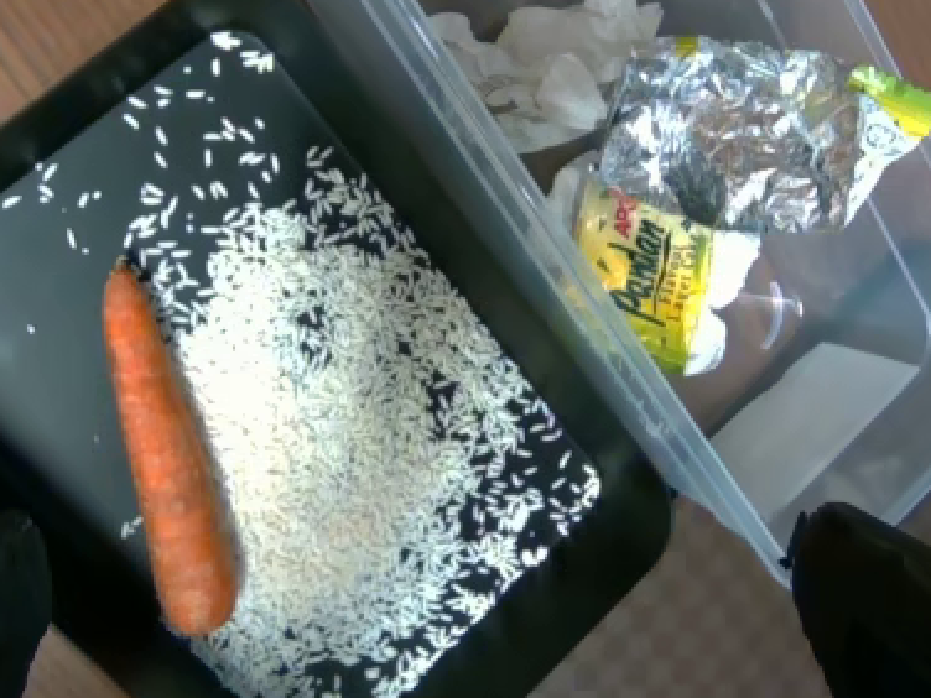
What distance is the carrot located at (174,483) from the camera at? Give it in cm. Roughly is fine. 27 cm
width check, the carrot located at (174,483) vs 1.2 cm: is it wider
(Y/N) Y
